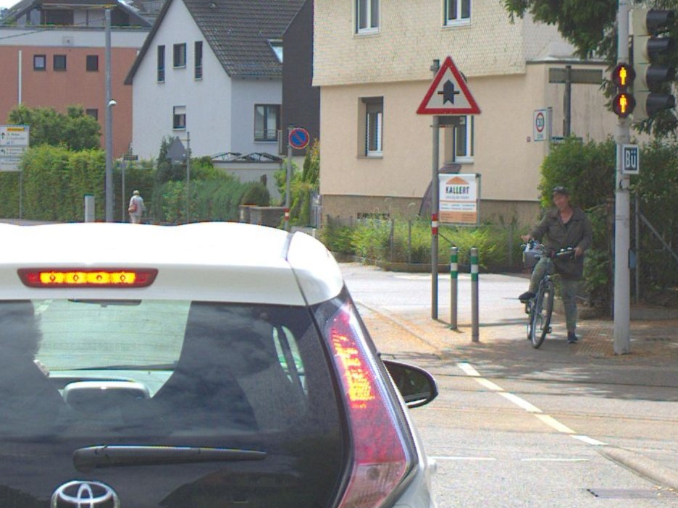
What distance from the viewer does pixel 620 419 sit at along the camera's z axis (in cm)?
1969

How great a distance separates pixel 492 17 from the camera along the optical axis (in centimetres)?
5249

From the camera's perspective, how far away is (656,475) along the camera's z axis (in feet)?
50.0

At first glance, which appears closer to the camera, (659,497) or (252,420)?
(252,420)

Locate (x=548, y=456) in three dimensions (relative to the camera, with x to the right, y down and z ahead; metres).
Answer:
(1.38, 1.33, 16.52)

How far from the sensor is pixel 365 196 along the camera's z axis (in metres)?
57.7

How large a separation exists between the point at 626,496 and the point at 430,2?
136 feet

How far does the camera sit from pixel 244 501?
4.99 m

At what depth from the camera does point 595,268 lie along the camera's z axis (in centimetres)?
2639

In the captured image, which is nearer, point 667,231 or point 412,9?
point 667,231

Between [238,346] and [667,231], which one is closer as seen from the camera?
[238,346]

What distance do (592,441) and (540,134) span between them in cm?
3364

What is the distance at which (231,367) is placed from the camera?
5194mm

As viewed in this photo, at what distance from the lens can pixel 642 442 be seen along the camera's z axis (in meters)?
18.0

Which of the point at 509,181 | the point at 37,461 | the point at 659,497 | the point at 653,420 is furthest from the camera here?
the point at 509,181

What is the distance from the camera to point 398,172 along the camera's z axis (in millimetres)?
56299

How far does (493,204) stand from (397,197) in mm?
6382

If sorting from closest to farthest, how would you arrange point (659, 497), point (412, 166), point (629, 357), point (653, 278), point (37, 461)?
point (37, 461) < point (659, 497) < point (629, 357) < point (653, 278) < point (412, 166)

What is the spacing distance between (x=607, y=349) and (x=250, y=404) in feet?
68.9

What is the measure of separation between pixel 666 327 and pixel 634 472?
41.6ft

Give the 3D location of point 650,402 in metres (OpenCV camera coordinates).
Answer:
(2.61, 1.24, 21.04)

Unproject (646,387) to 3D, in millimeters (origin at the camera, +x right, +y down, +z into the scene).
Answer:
(2797, 1206, 22838)

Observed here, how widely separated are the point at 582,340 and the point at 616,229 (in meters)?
1.30
